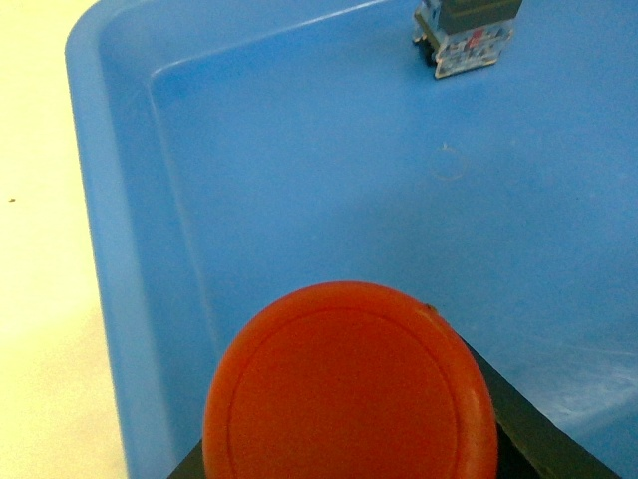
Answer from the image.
Q1. Which has the larger distance to the camera, the red cap at x=350, y=389 or the surface at x=163, y=122? Answer in a sentence.
A1. In terms of distance to the camera, between the red cap at x=350, y=389 and the surface at x=163, y=122 the larger belongs to the surface at x=163, y=122.

Q2. How far does the camera sit from the surface at x=599, y=103? Round it. Answer in a sentence.
A2. From where the picture was taken, the surface at x=599, y=103 is about 18 cm away.

Q3. Need to know the nearer one: the surface at x=364, y=135 or the surface at x=71, y=452. Answer in a sentence.
A3. Between the surface at x=364, y=135 and the surface at x=71, y=452, the one more in the foreground is the surface at x=71, y=452.

